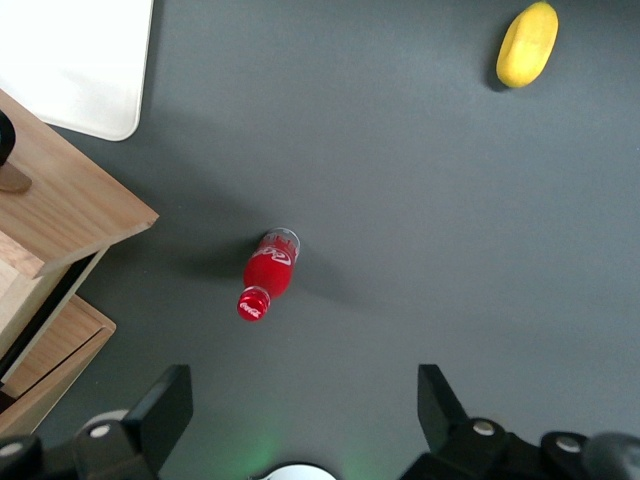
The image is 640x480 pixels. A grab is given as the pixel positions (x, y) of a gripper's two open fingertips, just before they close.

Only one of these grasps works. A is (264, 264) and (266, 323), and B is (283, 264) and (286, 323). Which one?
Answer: A

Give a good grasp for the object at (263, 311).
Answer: [[234, 285], [281, 303]]

